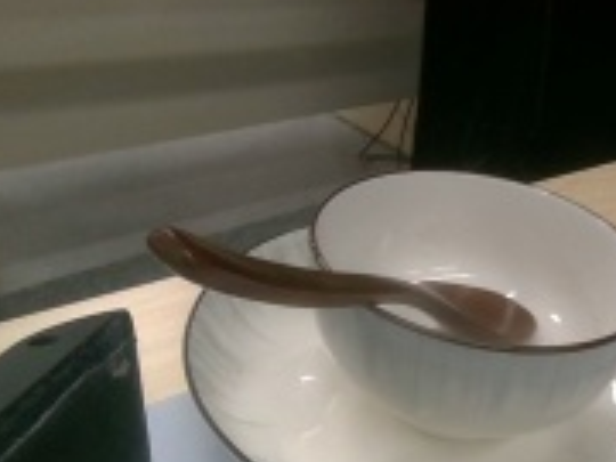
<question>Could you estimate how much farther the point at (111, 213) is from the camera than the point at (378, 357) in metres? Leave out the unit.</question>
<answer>1.534</answer>
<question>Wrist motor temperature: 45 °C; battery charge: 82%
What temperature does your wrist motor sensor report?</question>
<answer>45 °C</answer>
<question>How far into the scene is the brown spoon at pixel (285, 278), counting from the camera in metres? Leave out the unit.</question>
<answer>0.173</answer>
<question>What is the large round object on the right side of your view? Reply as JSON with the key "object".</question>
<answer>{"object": "bowl"}</answer>
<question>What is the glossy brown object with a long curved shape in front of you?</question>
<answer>a spoon</answer>
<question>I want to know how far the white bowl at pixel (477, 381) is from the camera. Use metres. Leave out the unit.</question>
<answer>0.200</answer>
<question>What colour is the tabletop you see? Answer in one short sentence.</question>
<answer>The tabletop is a light wood colour.</answer>
